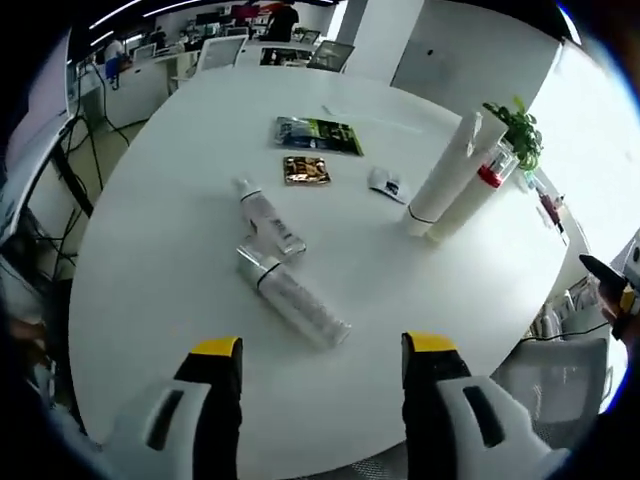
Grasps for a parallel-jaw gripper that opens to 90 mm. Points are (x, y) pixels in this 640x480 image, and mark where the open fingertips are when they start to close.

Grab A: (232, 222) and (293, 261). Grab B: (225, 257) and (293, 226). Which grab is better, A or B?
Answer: B

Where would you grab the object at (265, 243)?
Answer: [[242, 290], [310, 246]]

